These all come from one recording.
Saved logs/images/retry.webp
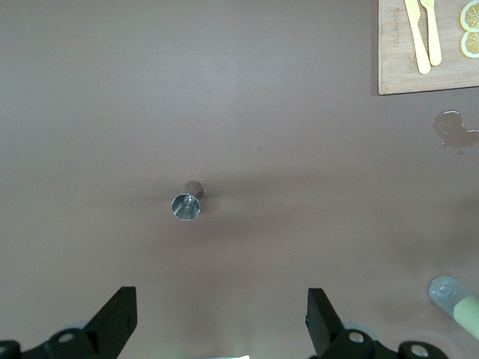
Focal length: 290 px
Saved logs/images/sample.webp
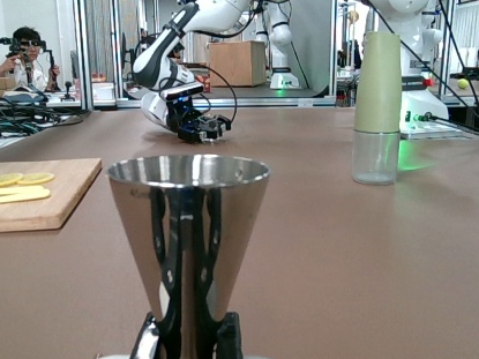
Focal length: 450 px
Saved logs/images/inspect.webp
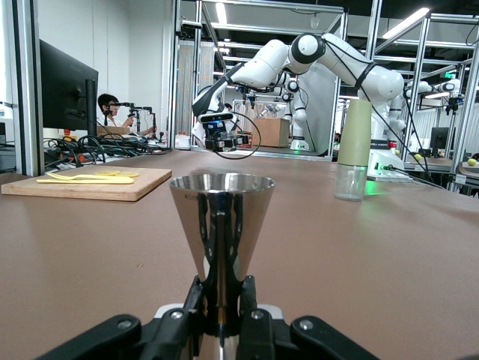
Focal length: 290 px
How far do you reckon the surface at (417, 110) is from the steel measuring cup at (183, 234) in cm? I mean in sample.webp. 111.4
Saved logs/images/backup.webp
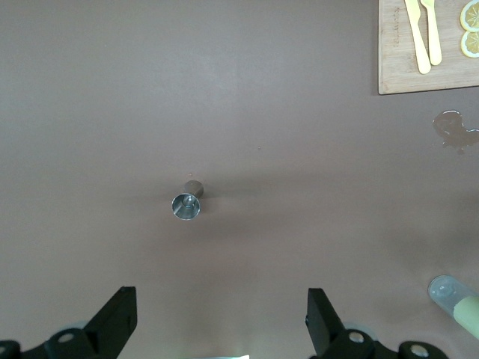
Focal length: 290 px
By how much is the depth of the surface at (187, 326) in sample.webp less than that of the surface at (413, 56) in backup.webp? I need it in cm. 42.4
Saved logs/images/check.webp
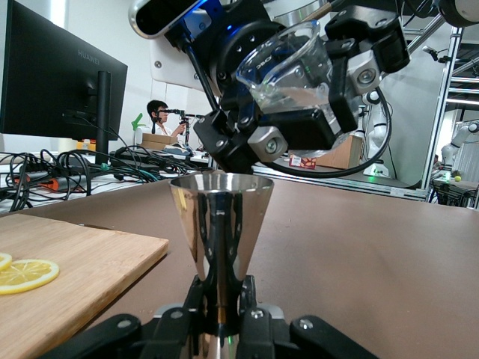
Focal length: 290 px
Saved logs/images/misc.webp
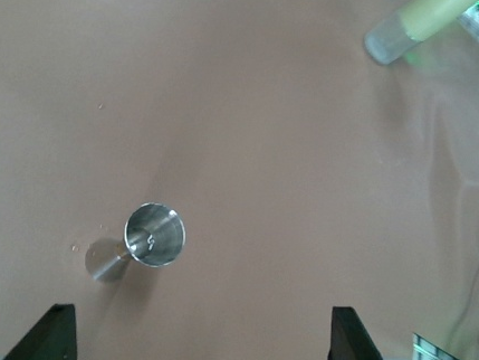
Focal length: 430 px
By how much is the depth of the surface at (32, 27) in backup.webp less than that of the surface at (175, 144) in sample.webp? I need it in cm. 55.2
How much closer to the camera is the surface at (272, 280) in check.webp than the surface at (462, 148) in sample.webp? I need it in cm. 64.8
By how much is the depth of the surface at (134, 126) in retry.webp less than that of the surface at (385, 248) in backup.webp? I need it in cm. 8.6
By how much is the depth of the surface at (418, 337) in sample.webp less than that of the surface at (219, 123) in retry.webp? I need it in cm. 25.3
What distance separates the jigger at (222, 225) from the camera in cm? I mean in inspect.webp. 11.5
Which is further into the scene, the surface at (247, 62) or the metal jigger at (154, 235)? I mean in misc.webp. surface at (247, 62)
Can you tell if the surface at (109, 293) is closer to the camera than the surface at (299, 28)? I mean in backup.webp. No
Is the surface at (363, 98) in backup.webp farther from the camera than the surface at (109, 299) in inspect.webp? Yes
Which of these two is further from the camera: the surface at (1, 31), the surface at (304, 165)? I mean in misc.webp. surface at (304, 165)
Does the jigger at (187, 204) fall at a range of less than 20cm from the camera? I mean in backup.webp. No
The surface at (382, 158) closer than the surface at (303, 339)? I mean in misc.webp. No
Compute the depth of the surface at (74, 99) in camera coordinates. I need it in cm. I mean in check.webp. 92.3
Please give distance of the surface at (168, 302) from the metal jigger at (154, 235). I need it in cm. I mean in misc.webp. 12.2
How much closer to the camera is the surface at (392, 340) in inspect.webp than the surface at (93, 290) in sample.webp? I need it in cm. 18.3
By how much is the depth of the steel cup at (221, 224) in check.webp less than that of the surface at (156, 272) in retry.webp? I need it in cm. 53.0
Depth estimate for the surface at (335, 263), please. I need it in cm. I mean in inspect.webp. 32.8
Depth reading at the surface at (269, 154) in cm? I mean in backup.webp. 59.6
